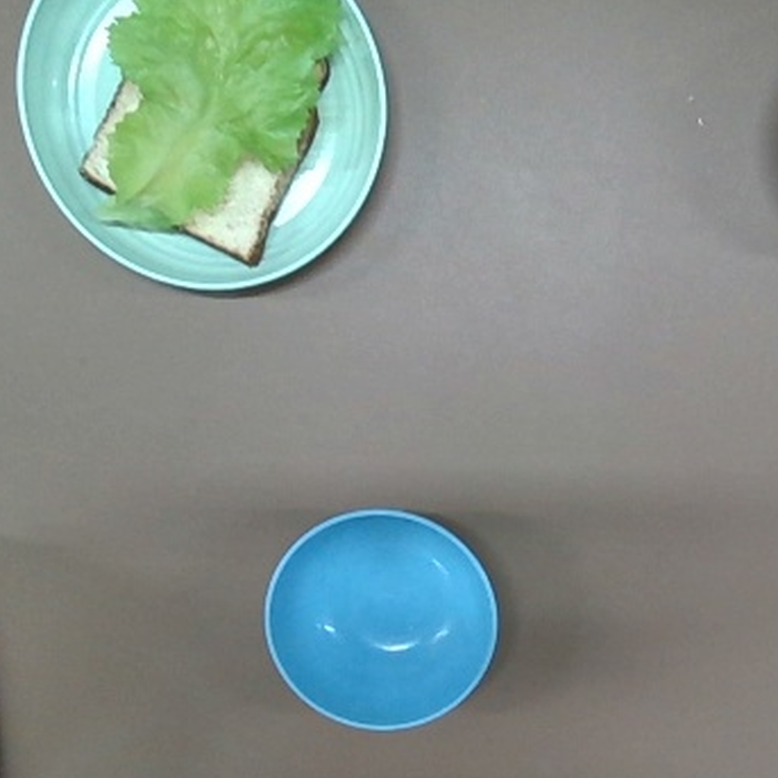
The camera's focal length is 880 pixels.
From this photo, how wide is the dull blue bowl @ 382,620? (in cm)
Best guess: 13.6cm.
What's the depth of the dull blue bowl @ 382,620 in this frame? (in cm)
It's 55.8cm away.
